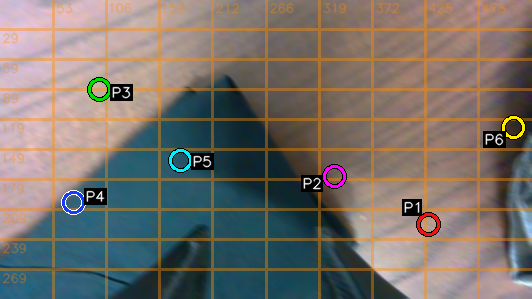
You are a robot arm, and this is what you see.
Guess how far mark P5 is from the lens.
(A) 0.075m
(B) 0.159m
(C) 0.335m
B
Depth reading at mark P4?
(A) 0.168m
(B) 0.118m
A
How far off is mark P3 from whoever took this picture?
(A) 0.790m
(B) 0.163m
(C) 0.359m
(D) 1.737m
B
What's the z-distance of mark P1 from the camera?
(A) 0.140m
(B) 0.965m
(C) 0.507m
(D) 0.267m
A
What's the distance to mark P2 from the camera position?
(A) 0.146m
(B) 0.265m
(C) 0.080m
A
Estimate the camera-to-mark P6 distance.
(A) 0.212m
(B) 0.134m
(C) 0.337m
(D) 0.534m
B
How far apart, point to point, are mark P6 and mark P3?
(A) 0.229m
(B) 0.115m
A
